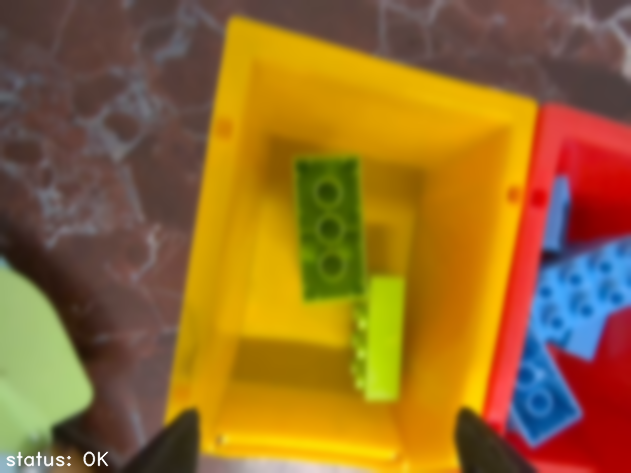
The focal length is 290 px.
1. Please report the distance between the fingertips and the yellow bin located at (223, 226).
2.8 in
